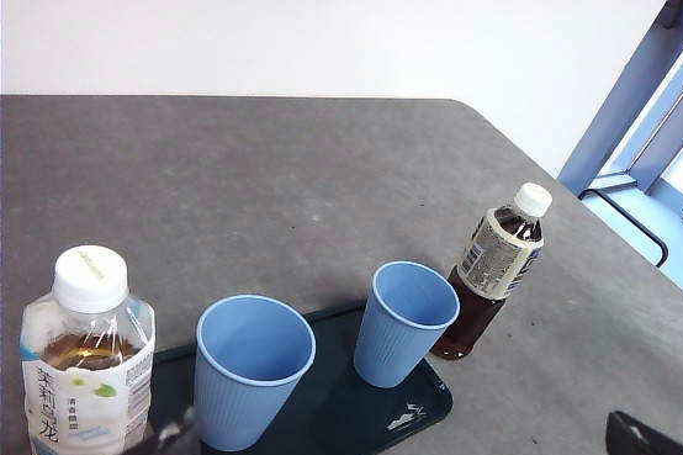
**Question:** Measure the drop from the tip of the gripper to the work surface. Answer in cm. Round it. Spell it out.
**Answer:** Thirty-two centimetres.

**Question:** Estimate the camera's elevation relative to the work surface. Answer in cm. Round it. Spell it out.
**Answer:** Forty-two centimetres.

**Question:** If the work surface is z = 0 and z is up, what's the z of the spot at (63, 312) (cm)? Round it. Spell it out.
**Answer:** Nineteen centimetres.

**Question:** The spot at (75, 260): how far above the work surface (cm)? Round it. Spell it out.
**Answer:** Twenty-one centimetres.

